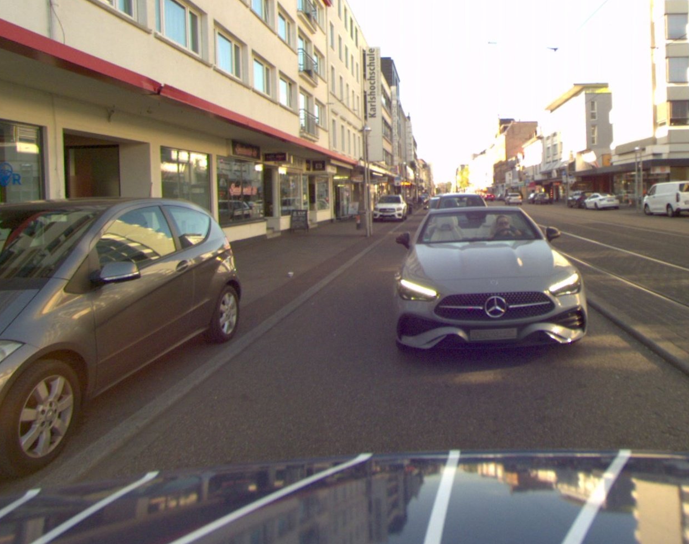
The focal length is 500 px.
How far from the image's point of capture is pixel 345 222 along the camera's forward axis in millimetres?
30798

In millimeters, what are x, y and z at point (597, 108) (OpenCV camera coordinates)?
(28563, -18155, 50377)

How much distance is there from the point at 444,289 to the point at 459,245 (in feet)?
10.4

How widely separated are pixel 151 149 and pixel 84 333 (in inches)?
367

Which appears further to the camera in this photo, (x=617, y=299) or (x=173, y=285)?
(x=617, y=299)

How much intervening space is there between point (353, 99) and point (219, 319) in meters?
33.8

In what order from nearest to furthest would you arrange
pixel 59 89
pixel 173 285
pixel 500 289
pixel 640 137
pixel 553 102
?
pixel 500 289, pixel 173 285, pixel 59 89, pixel 640 137, pixel 553 102

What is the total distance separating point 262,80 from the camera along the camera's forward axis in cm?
1953

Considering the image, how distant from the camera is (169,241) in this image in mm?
5225

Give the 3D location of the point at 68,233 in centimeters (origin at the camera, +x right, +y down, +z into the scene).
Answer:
(-198, -34, 435)

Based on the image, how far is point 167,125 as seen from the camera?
1227 cm

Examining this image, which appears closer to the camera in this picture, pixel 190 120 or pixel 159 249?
pixel 159 249

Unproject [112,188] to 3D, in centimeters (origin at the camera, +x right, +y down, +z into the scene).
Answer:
(-538, -213, 1366)

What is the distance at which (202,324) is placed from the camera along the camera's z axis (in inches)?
211

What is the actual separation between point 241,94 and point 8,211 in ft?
29.3

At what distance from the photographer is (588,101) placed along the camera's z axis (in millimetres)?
50356

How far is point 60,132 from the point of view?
9625mm

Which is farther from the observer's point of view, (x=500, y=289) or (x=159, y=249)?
(x=159, y=249)

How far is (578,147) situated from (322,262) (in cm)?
5191

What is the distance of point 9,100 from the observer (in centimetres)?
861

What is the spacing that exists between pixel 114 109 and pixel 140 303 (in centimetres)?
693

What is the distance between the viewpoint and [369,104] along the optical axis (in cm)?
4279

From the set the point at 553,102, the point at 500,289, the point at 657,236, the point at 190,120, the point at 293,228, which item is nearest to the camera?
the point at 500,289
